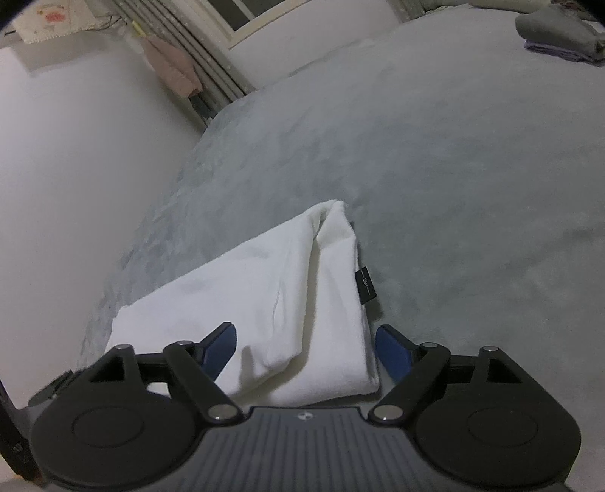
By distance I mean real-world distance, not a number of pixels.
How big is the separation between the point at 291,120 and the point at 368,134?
0.889ft

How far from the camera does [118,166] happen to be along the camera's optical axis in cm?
133.0

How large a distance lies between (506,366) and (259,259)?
167mm

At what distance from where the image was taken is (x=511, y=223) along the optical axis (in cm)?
13.7

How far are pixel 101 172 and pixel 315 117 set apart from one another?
1.418 metres

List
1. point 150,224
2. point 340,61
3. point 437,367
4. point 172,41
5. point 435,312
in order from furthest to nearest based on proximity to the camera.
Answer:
point 172,41, point 340,61, point 150,224, point 435,312, point 437,367

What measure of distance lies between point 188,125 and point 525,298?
8.577 feet

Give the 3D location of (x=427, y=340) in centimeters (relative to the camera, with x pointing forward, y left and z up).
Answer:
(12.9, -6.2, -3.9)

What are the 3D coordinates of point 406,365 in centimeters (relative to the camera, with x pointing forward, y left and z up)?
(9.1, -3.6, -3.6)

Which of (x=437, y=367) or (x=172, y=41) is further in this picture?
(x=172, y=41)

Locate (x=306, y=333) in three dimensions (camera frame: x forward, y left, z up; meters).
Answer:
(0.143, 0.000, -0.037)

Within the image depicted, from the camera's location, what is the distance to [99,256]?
1.088m

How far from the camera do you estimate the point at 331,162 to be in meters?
0.304

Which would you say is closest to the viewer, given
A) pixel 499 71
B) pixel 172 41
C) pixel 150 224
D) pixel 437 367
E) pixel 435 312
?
pixel 437 367

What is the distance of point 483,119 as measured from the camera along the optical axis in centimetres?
20.6

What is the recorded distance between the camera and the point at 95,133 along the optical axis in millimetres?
1190

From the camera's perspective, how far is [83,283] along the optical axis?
3.175ft

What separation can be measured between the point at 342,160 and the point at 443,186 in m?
0.137

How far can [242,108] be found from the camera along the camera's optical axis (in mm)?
1037

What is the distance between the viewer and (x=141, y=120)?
1585mm

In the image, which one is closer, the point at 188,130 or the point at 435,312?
the point at 435,312

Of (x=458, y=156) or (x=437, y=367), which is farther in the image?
(x=458, y=156)

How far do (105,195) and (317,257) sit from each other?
1546 millimetres
